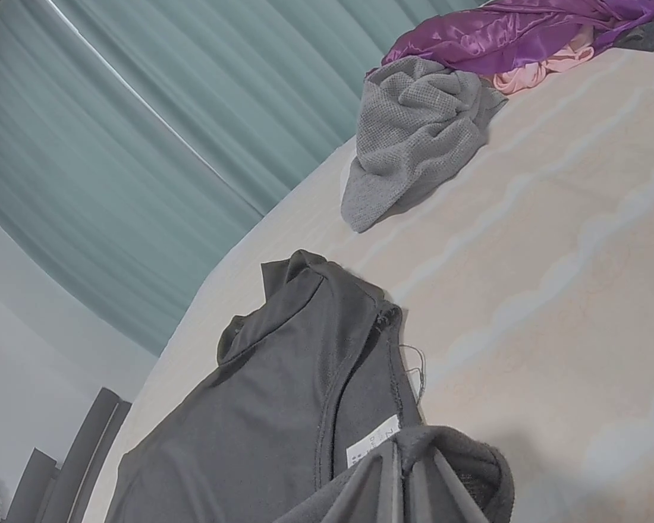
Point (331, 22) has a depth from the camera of 123.1 centimeters.
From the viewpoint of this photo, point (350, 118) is 145.6 centimeters away.
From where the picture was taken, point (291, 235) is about 60.0 centimeters away.
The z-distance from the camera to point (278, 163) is 160.0 centimeters.
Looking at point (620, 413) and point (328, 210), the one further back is point (328, 210).
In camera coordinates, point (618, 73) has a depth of 17.8 centimeters.
